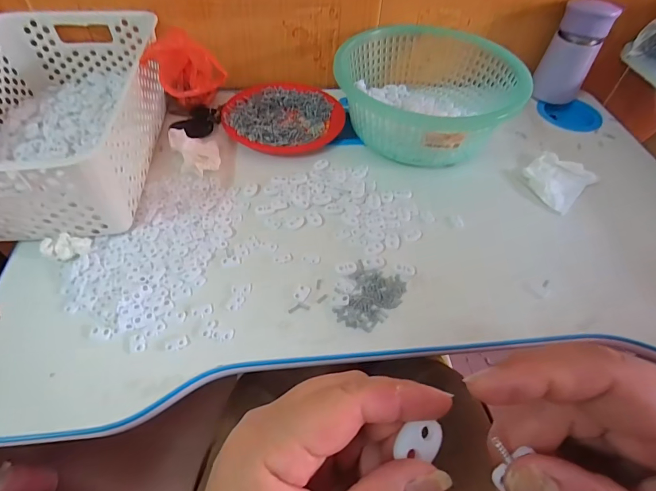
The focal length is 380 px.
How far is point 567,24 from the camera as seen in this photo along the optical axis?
53.1 cm

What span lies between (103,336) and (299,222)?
0.711ft

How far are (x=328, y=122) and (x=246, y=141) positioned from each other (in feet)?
0.409

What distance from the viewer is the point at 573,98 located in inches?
23.11

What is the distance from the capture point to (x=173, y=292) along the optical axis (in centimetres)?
36.2

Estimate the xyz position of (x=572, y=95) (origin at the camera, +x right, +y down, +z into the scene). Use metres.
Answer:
(0.378, -0.232, 0.580)

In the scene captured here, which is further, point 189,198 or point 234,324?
point 189,198

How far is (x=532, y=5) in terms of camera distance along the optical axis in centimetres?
54.2

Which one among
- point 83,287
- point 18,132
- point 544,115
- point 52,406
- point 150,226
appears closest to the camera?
point 52,406

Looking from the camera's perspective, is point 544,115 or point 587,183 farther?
point 544,115

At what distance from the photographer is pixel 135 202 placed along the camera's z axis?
0.411 m

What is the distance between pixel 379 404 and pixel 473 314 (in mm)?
257

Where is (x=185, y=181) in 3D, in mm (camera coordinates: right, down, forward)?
(-172, -77, 454)

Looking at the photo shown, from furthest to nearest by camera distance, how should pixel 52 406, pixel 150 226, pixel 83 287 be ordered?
pixel 150 226, pixel 83 287, pixel 52 406

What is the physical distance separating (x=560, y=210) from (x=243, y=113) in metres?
0.425

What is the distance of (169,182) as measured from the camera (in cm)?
45.1

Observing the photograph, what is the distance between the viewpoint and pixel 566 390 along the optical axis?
4.66 inches

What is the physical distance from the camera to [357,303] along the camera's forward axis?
0.362 metres

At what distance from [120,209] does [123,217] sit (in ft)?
0.036

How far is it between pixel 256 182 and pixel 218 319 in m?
0.182

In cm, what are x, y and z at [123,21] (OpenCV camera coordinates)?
(-26.4, -28.9, 48.3)

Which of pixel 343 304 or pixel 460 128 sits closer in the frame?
pixel 343 304

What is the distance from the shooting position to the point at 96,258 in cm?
37.7
